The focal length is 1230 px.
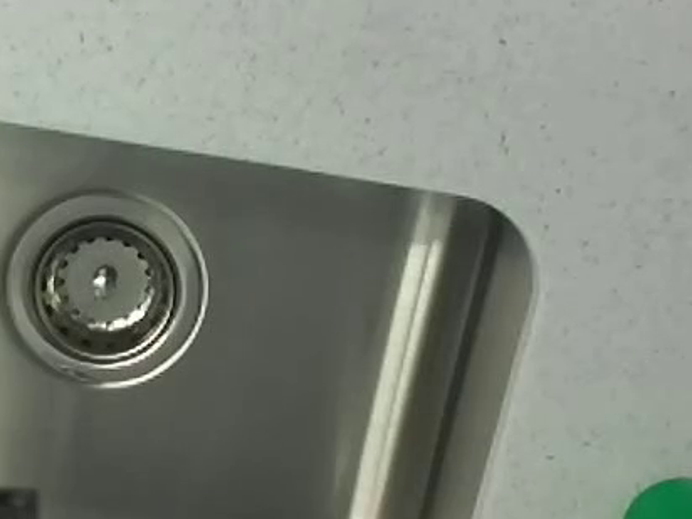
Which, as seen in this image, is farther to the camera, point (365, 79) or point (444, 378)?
point (444, 378)

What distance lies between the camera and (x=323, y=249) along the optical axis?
71.3 cm

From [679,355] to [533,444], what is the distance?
76 millimetres

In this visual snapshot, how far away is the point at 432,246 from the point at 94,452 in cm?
23.1

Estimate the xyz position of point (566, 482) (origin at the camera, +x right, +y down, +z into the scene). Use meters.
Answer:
(0.102, 0.106, 0.601)

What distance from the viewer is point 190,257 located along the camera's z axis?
709mm

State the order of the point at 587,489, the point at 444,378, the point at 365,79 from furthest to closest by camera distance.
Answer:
the point at 444,378
the point at 587,489
the point at 365,79

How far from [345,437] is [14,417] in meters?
0.197

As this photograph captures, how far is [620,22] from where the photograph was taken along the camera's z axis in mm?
559

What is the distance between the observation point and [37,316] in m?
0.703

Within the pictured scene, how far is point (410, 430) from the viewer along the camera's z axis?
71.6cm

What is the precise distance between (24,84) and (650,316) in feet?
0.980

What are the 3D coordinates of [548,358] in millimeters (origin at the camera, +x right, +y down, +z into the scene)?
(90, 46, 587)

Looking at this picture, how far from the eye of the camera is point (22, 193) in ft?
2.253

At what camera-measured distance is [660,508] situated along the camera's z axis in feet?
1.914

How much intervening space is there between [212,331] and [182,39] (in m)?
0.231

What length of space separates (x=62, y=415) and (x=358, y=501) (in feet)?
0.600

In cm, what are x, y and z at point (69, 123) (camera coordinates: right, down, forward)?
(-12.0, -6.0, 53.1)

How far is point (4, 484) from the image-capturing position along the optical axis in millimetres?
714

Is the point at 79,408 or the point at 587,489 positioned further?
the point at 79,408

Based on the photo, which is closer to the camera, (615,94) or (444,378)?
(615,94)

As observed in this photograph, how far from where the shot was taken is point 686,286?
1.933ft

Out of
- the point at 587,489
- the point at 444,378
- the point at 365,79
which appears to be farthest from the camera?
the point at 444,378
